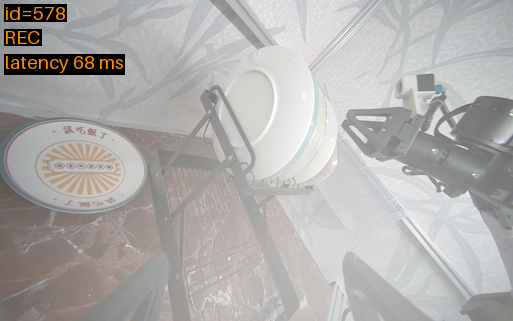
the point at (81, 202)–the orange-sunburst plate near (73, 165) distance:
7.7 cm
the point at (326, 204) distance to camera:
77.6 cm
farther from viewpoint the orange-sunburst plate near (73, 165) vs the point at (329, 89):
The point at (329, 89)
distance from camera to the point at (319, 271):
72.1 cm
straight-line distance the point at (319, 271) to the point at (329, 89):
70.0 cm
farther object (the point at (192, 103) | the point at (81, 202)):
The point at (192, 103)
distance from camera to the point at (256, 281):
47.4 cm
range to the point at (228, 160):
26.4 cm
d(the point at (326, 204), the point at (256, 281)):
44.6 cm
